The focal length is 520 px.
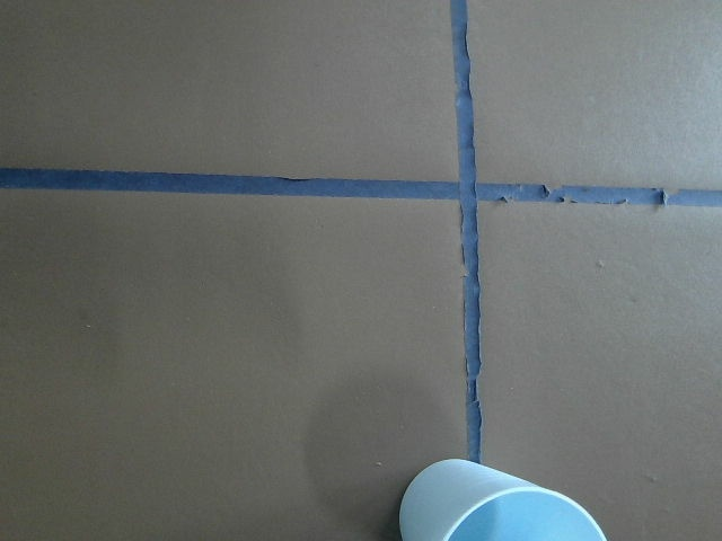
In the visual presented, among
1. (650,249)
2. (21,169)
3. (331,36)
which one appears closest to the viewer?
(21,169)

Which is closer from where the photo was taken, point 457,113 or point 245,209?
point 245,209

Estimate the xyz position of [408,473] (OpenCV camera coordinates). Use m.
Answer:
(0.025, 0.106, 0.278)

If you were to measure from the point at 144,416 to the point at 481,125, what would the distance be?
23.6cm

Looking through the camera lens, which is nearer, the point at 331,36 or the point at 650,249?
the point at 331,36

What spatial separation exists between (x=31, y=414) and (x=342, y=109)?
216 millimetres

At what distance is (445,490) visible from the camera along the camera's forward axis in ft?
0.782

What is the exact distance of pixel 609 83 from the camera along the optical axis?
31.7 cm

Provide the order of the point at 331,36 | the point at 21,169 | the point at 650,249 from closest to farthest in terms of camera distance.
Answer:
the point at 21,169, the point at 331,36, the point at 650,249

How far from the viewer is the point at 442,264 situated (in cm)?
28.9

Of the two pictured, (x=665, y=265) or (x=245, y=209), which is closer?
(x=245, y=209)

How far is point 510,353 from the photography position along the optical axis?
0.962 ft

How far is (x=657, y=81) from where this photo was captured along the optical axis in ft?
1.061

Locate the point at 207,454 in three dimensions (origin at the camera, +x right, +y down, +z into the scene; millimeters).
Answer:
(-77, 90, 260)

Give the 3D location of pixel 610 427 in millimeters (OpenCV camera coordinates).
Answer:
(143, 89, 301)

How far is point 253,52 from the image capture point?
0.911 feet

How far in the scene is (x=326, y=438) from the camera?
27.1 centimetres

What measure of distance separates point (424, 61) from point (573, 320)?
17.0 cm

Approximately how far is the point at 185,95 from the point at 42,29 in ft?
0.246

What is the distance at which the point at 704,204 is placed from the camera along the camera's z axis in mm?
323

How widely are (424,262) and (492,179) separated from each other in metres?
0.062

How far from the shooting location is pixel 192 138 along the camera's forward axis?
26.9cm

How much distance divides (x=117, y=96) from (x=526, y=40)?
0.229m
